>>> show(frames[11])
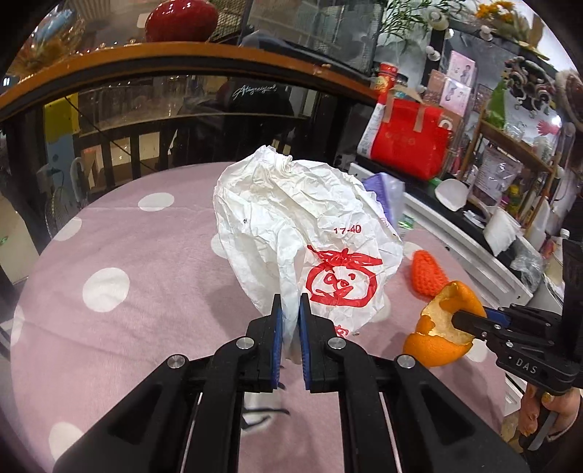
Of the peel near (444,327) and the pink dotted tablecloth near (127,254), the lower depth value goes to the peel.
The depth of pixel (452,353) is 14 cm.
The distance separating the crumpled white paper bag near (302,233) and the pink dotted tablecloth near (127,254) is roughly 25 cm.
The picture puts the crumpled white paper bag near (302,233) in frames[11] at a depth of 13 cm.
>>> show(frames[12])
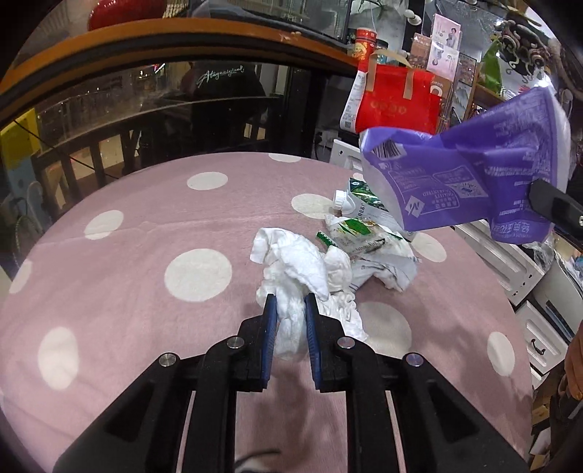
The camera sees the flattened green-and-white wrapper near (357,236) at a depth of 24 cm.
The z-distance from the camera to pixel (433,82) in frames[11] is 59 cm.
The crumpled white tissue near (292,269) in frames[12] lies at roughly 12 cm from the camera.
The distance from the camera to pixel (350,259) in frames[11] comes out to 14 cm.
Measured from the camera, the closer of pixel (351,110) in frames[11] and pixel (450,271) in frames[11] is pixel (450,271) in frames[11].
